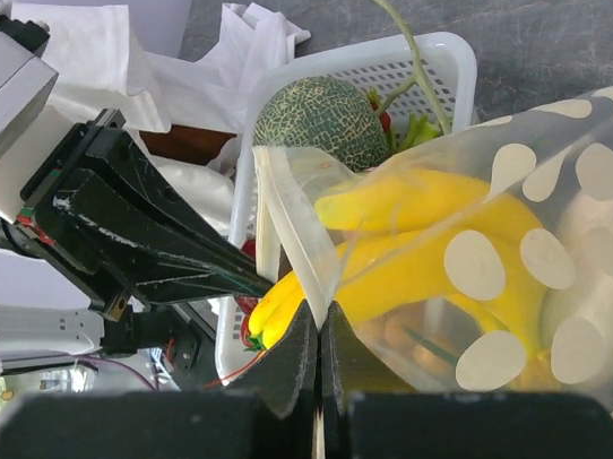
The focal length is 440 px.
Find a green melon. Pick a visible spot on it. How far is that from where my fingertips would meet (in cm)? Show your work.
Where the fingertips would meet: pixel (321, 311), depth ~ 14.9 cm
Green melon: pixel (325, 113), depth ~ 34.0 cm
Ahead = object depth - fingertip depth = 34.0 - 14.9 = 19.1 cm
Right of the fingertips ~ 0.1 cm
Down from the fingertips ~ -12.6 cm
Distance = sqrt(ahead**2 + right**2 + down**2) = sqrt(19.1**2 + 0.1**2 + (-12.6)**2) = 22.9 cm
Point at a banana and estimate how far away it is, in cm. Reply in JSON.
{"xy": [398, 200], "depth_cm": 17.4}
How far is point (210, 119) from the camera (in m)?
0.522
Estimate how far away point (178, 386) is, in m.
0.742
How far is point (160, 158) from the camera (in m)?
0.523
